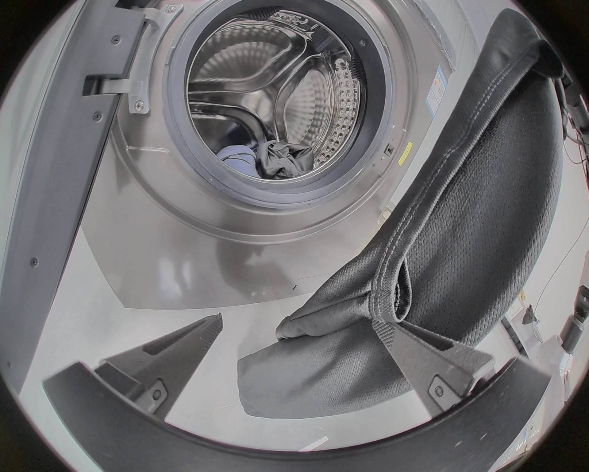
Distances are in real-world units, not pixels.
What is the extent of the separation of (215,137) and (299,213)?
1.167ft

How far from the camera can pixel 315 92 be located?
14.41 inches

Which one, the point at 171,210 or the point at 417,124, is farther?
the point at 417,124

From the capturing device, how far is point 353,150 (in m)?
0.277

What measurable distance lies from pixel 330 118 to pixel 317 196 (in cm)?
24.7

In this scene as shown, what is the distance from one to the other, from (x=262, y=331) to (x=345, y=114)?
1.831ft

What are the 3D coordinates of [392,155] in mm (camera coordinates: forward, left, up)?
(282, -206, 167)

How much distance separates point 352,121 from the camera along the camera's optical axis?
27.5 cm

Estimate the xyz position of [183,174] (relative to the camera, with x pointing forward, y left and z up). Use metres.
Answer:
(0.169, 0.138, 0.077)

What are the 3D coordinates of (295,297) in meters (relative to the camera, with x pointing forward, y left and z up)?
(0.498, -0.005, -0.202)

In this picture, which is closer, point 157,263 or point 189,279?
point 157,263

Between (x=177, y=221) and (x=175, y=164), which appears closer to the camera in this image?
(x=175, y=164)

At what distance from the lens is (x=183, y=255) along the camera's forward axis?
231mm

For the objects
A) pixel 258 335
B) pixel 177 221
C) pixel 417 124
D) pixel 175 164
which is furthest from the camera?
pixel 258 335

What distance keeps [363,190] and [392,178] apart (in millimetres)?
90

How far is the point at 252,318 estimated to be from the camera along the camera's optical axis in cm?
39.4

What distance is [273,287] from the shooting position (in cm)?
39.7

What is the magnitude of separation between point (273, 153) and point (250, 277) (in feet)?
0.958

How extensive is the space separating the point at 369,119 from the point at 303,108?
10.24 inches

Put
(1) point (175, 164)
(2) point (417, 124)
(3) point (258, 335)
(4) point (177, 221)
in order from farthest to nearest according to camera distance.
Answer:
1. (3) point (258, 335)
2. (2) point (417, 124)
3. (4) point (177, 221)
4. (1) point (175, 164)

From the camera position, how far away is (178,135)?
13.8 cm

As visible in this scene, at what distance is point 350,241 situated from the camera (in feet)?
1.346

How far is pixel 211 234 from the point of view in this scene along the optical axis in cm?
23.2
